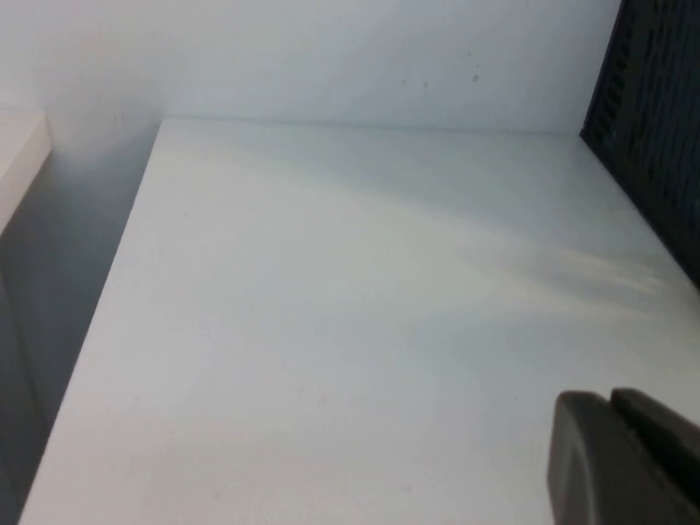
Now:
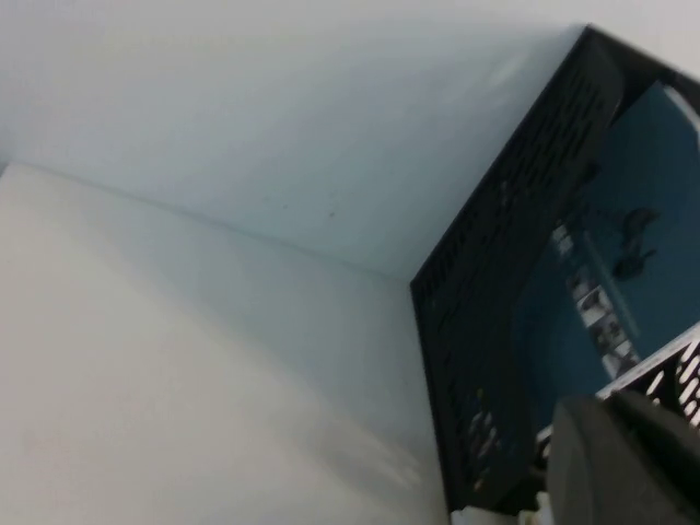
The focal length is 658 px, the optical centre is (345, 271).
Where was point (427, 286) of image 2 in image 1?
[600, 123]
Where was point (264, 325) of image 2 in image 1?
[442, 192]
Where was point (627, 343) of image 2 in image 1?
out of view
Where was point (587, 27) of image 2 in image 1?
out of view
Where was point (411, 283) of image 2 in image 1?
[581, 133]
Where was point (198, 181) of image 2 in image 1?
[337, 80]
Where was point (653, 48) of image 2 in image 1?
out of view
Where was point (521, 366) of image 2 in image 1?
out of view
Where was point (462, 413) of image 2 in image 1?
[689, 207]
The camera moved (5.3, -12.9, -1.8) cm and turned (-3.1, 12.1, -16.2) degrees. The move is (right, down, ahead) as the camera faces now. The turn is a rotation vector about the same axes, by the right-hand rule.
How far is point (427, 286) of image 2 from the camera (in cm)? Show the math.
Same point in image 1: (600, 123)
Lens distortion: small
Without the rotation = (600, 123) rotated by (3.1, -12.1, 16.2) degrees = (487, 150)
Shift in y = 150 - 286 = -136 px
Pixels from centre = 150 - 271 = -121 px
Depth = (focal length · move down - pixels from centre · move ahead) / shift = (658 · (-12.9) - (-121) · (-1.8)) / (-136) = (-8488.2 - 217.8) / (-136) = -8706 / (-136) = 64.0 cm
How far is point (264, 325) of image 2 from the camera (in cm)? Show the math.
Same point in image 1: (442, 192)
Lens distortion: small
Without the rotation = (442, 192) rotated by (3.1, -12.1, 16.2) degrees = (327, 168)
Shift in y = 168 - 325 = -157 px
Pixels from centre = 168 - 271 = -103 px
Depth = (focal length · move down - pixels from centre · move ahead) / shift = (658 · (-12.9) - (-103) · (-1.8)) / (-157) = (-8488.2 - 185.4) / (-157) = -8673.6 / (-157) = 55.2 cm
